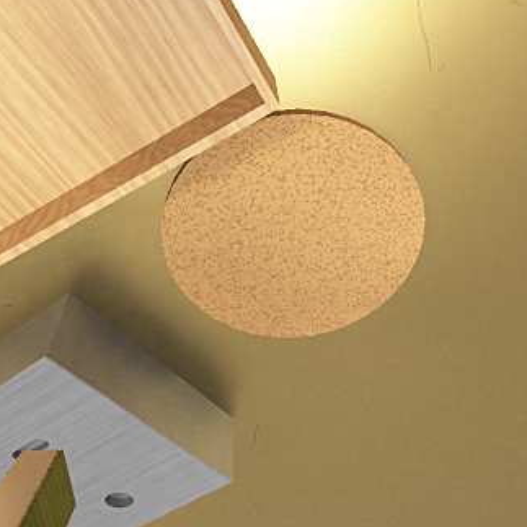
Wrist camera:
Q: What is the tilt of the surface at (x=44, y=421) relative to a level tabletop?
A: 0 degrees
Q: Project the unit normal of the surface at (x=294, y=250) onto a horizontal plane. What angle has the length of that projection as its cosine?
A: 90 degrees
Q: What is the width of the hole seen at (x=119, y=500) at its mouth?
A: 0.4 inches
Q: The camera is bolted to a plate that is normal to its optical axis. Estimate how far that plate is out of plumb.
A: 54 degrees
